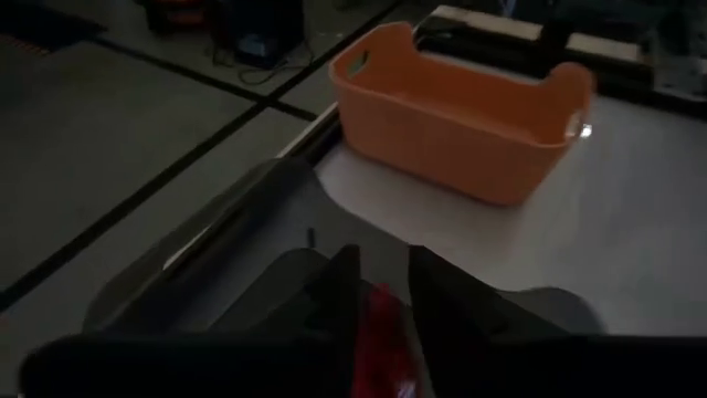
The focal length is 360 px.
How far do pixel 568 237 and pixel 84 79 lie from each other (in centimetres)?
276.6

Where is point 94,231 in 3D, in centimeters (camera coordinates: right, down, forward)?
(-103.8, 11.5, 140.4)

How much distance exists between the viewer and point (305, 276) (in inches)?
10.50

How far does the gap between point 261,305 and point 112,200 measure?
5.220 ft

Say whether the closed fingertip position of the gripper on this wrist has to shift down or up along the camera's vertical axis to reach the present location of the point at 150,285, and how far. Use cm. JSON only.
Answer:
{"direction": "down", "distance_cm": 2.9}

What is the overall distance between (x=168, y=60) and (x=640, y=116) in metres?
2.644

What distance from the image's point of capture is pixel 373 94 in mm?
282

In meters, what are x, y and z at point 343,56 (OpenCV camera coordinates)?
(-0.012, -0.135, 0.331)

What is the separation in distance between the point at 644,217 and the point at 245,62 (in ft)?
8.080

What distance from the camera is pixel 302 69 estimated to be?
2312 millimetres

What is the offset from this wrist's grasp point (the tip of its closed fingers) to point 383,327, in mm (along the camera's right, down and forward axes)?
(8, 64, 127)

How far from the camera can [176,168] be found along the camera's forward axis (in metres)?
1.654

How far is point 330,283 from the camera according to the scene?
0.078 metres

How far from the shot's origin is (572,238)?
294mm

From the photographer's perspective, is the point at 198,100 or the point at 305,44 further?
the point at 305,44

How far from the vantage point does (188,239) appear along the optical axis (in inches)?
8.73

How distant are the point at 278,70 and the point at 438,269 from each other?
2430 millimetres

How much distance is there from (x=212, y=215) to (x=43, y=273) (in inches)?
57.98

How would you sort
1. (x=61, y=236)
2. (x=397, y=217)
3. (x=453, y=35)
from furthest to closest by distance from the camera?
(x=61, y=236), (x=453, y=35), (x=397, y=217)

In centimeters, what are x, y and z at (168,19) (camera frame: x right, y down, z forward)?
(-130.8, -127.7, 246.9)

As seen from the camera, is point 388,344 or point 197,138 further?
point 197,138

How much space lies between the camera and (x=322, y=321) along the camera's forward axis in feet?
0.203

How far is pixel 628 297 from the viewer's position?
25.8 centimetres

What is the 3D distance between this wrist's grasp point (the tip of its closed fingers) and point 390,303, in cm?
14.8

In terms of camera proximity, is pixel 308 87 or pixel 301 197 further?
pixel 308 87

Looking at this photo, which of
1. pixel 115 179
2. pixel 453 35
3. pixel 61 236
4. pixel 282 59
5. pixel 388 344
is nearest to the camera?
pixel 388 344

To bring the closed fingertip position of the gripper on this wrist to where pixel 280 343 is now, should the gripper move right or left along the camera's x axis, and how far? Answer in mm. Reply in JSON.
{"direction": "left", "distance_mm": 18}
